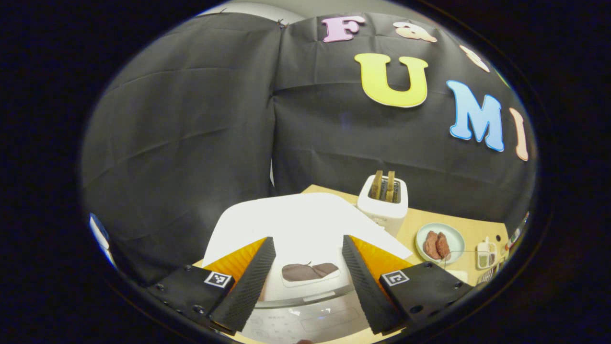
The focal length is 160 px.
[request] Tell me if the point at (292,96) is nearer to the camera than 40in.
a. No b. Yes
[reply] b.
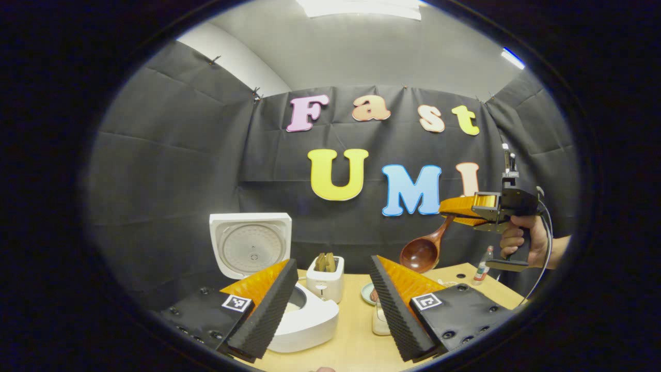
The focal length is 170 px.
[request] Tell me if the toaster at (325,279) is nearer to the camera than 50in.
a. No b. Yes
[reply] b.
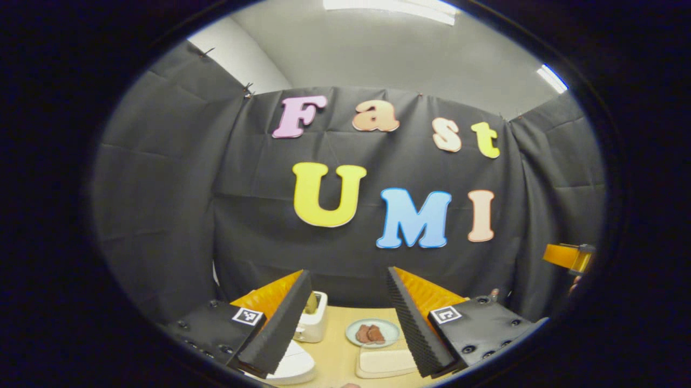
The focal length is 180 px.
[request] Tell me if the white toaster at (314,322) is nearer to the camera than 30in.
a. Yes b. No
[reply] a.
